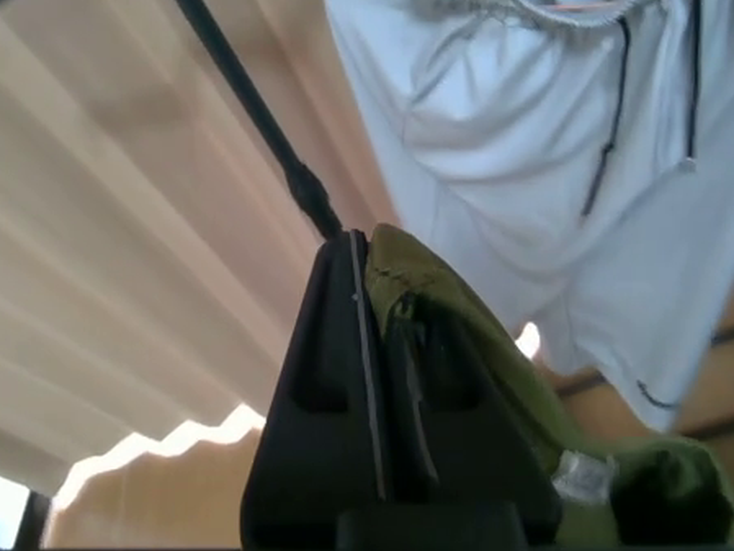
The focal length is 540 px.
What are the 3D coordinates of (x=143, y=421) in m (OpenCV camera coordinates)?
(-0.603, 0.392, 1.385)

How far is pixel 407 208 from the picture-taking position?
0.784 m

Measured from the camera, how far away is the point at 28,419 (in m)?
1.268

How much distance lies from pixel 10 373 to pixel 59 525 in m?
0.630

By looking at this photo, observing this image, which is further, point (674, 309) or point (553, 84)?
point (674, 309)

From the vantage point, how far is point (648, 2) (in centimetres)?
36.5

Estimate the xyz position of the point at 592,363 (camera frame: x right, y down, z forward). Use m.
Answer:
(0.358, 0.142, 0.879)

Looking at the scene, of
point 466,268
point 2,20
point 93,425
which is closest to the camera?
point 2,20

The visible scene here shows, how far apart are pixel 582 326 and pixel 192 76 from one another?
659mm

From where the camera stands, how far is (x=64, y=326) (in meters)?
1.042

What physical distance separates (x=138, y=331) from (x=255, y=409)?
0.466 metres

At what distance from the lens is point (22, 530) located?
1401 millimetres

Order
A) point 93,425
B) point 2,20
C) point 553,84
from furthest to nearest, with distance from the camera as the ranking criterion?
point 93,425
point 2,20
point 553,84

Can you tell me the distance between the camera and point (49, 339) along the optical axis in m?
1.064

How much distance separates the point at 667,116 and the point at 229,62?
0.348 metres

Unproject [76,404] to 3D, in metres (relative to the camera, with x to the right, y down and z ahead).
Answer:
(-0.721, 0.321, 1.261)

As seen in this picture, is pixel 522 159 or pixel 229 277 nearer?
pixel 522 159

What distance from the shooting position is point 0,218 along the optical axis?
816mm

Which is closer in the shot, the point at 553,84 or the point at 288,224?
the point at 553,84

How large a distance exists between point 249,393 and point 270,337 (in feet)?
0.823

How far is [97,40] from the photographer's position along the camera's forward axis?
650 millimetres

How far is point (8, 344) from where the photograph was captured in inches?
41.15

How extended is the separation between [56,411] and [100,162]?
2.619ft
